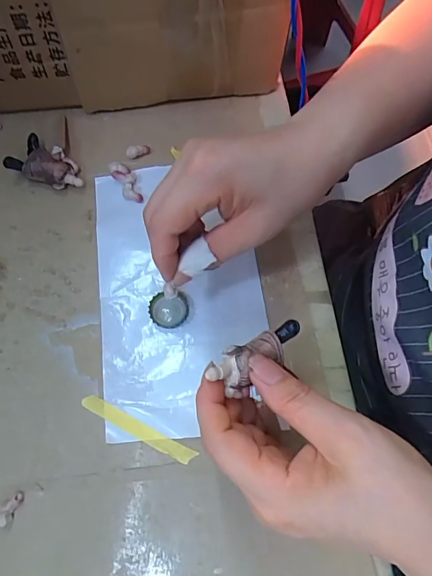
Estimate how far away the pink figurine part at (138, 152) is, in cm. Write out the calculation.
Endpoints: (125, 154), (150, 150)
Physical span ≈ 2.2 cm
Span in the image = sqrt((150 - 125)^2 + (154 - 150)^2) = 25 px
Focal length ≈ 400 px
Depth = focal length * physical span / span in the image = 400 * 2.2 / 25 = 35.2 cm
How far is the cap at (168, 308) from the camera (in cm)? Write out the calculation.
Endpoints: (148, 310), (189, 310)
Physical span ≈ 3.0 cm
Span in the image = 189 - 148 = 41 px
Depth = focal length * physical span / span in the image = 400 * 3.0 / 41 = 29.3 cm
